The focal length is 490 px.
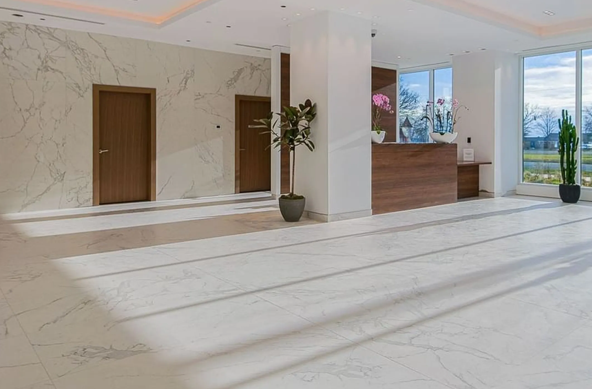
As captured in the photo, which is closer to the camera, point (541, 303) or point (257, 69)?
point (541, 303)

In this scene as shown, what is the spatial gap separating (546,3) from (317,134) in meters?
3.84

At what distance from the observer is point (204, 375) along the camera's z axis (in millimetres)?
2503

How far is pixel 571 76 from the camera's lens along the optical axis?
8.95m

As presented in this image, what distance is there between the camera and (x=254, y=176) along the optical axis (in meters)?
10.5

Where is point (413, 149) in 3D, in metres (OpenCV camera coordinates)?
(1.96, -0.76, 8.00)

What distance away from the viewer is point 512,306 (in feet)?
11.1

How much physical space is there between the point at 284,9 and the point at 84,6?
10.0 ft

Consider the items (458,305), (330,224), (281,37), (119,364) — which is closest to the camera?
(119,364)

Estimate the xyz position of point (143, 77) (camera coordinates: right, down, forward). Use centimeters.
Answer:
(-272, -212, 883)

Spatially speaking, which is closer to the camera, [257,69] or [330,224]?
[330,224]

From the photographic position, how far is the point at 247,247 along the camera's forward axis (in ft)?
17.5

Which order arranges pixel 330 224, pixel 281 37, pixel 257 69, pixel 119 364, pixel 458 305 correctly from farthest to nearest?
pixel 257 69 → pixel 281 37 → pixel 330 224 → pixel 458 305 → pixel 119 364

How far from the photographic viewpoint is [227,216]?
7.50 meters

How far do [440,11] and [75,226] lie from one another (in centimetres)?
574

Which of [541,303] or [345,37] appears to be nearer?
[541,303]

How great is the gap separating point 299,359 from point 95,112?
7.09 metres

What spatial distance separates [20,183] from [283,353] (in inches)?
266

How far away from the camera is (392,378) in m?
2.43

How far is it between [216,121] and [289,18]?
10.9 feet

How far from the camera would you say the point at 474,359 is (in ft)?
8.54

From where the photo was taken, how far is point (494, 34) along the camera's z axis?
7894 mm

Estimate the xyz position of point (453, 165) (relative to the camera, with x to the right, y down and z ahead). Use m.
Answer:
(2.88, -0.54, 8.75)
